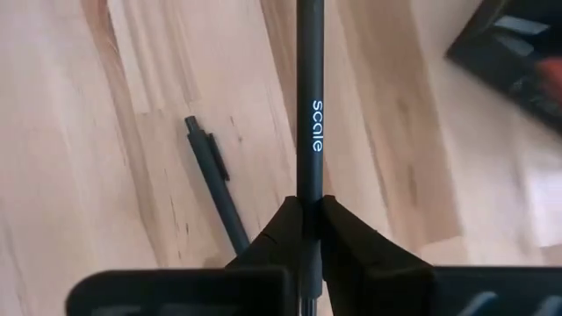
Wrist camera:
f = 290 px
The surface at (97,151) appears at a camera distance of 0.16 metres.
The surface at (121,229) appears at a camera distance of 0.16 metres.
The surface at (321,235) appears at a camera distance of 0.09 metres.
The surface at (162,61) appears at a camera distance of 0.16 metres.
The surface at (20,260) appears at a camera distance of 0.16 metres.
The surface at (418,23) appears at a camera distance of 0.16 metres.
